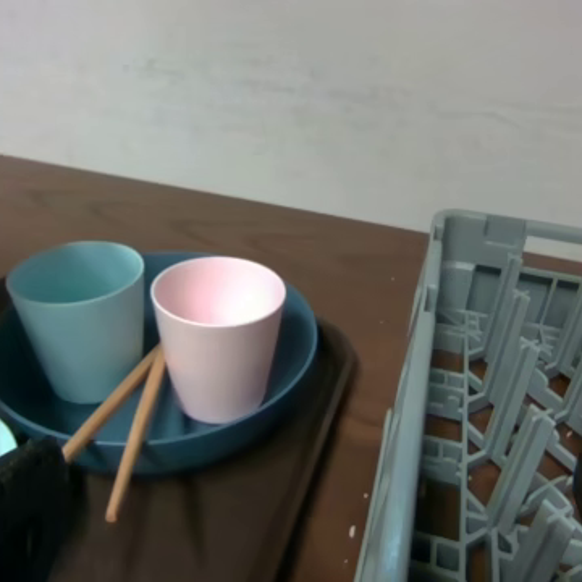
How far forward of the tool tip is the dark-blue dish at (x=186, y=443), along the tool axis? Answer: 0.137 meters
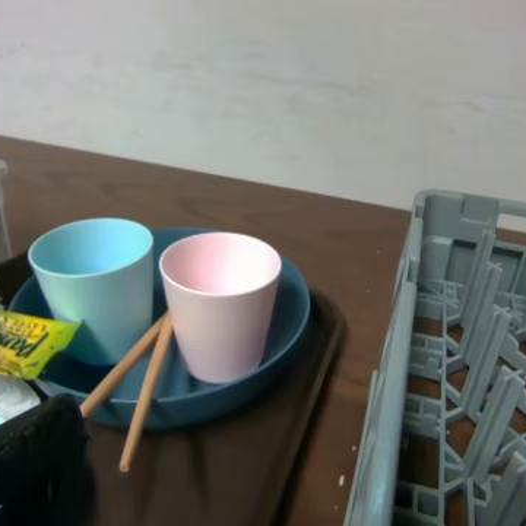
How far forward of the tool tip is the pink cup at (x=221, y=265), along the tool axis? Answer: 0.225 meters
